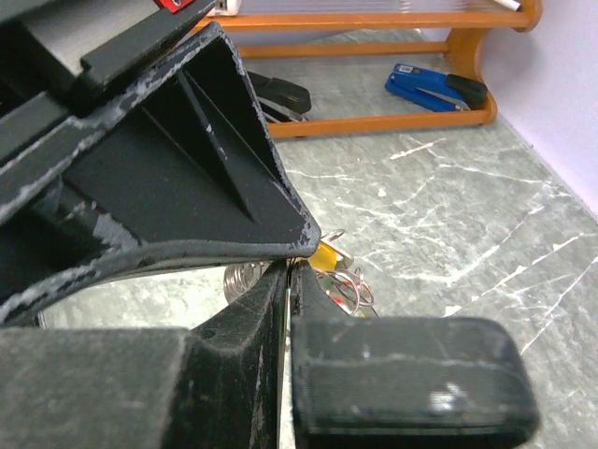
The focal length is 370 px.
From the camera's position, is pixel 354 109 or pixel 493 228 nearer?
pixel 493 228

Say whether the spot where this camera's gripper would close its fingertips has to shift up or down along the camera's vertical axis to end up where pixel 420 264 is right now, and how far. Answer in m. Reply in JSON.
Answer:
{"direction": "down", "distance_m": 0.037}

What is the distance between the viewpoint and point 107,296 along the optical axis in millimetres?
412

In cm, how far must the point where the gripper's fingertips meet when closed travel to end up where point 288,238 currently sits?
3.0

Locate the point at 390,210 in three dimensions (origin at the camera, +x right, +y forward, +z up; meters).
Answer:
(0.115, 0.505, 0.016)

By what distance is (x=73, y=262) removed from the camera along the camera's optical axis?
6.4cm

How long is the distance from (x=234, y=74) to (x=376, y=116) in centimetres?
47.5

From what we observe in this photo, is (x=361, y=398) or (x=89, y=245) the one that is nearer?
(x=361, y=398)

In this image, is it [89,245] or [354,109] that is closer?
[89,245]

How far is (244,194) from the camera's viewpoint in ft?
0.353

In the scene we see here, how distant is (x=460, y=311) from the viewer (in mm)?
447

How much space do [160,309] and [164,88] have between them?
0.375 meters

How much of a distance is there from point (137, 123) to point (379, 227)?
0.427 metres

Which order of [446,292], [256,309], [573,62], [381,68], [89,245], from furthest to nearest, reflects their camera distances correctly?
[381,68], [573,62], [446,292], [256,309], [89,245]

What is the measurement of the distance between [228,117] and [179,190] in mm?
33

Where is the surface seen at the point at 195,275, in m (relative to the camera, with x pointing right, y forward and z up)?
(-0.130, 0.434, -0.063)

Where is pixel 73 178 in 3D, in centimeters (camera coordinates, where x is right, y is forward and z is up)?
(-4.6, 7.2, 0.9)

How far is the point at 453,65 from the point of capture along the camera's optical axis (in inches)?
25.43

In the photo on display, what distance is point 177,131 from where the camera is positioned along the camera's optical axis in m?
0.093

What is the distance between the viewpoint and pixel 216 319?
3.42 inches

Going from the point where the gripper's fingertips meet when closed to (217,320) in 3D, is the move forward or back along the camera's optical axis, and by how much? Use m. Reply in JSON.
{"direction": "back", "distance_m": 0.064}

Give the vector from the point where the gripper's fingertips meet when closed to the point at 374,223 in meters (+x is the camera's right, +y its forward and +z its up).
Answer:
(0.094, 0.343, 0.015)

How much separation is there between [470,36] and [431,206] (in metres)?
0.305

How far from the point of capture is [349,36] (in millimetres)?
667

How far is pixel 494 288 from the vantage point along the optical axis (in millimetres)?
466

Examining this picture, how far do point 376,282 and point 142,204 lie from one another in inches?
15.68

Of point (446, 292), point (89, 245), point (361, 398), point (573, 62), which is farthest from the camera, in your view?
point (573, 62)
